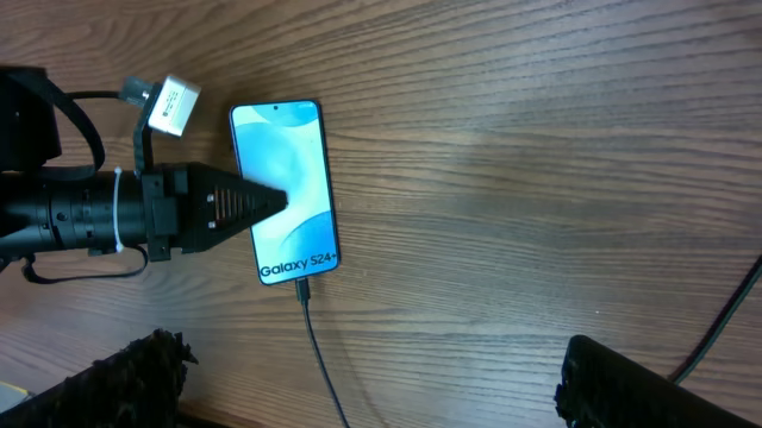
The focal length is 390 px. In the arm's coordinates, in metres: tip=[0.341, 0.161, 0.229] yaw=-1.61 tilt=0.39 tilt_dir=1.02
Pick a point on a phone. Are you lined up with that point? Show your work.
Phone: pixel (279, 136)
Where the gripper would land: (477, 189)
Offset right in the picture ≈ -0.167 m
Offset up in the picture ≈ 0.040 m
Picture right, in the arm's axes = (cos(yaw), sin(yaw)) = (cos(-1.61), sin(-1.61)) = (-0.039, -0.999)
Picture up, in the arm's axes = (-sin(yaw), cos(yaw)) = (0.999, -0.039)
Move = offset right · picture right + offset up · picture up = -0.167 · (-0.039, -0.999) + 0.040 · (0.999, -0.039) = (0.046, 0.165) m
Target = tip + move = (0.341, 0.161) + (0.046, 0.165) = (0.387, 0.326) m
Length of the move = √(0.046² + 0.165²) = 0.171 m
Lined up (within 0.02 m)? 0.171 ≥ 0.02, so no
